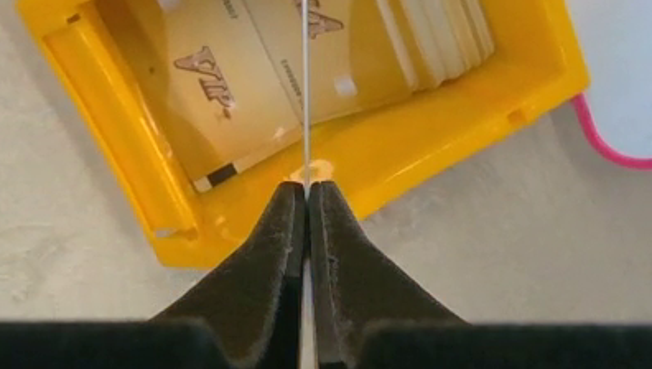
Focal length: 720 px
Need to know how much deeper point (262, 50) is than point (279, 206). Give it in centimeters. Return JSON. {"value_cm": 17.9}
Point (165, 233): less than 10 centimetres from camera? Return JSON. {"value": false}
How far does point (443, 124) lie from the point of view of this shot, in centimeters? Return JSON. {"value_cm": 27.6}
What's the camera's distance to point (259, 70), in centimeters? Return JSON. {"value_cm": 30.6}
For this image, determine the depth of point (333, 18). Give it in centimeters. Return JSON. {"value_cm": 29.4}
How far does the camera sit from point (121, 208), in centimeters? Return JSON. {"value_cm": 31.2}
